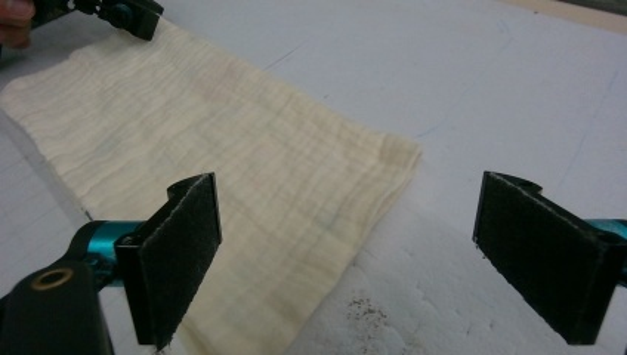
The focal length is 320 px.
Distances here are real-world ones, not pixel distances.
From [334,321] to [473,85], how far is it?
0.182 meters

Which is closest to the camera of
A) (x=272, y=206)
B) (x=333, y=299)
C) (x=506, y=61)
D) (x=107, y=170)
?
(x=333, y=299)

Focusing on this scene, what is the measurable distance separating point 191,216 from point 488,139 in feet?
0.577

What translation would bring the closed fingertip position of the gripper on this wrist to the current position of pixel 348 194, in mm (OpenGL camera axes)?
(10, -3, -63)

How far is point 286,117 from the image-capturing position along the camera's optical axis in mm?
216

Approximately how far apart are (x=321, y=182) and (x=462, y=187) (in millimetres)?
76

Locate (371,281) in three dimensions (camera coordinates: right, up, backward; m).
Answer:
(0.027, -0.048, -0.146)

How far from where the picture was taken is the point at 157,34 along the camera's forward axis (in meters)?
0.297

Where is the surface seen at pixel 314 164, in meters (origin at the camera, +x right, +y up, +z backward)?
(0.001, 0.007, -0.190)

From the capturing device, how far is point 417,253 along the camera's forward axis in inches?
5.99

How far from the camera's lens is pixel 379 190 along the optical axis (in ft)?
0.576

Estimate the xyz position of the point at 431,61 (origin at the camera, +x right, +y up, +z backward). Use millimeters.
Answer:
(88, 87, -240)

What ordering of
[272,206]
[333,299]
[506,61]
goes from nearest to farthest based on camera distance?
[333,299]
[272,206]
[506,61]

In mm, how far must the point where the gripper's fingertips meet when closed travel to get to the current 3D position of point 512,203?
52

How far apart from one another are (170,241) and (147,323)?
1.7 cm

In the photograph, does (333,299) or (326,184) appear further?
(326,184)

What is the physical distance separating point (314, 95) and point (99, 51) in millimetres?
211

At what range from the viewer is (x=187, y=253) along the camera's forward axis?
0.264 ft

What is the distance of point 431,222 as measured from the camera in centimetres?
16.1

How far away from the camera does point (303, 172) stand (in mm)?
187

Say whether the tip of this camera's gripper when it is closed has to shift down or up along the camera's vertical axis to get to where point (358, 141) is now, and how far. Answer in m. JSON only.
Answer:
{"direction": "up", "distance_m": 0.028}

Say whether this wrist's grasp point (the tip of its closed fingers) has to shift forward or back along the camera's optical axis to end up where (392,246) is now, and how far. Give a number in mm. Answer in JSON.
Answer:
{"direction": "forward", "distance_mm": 43}

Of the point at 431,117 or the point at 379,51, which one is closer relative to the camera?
the point at 431,117

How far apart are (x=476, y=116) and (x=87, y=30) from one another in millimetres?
361

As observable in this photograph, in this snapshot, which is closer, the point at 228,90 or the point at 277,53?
the point at 228,90

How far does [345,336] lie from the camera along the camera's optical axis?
13.3 centimetres

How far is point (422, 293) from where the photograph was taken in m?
0.141
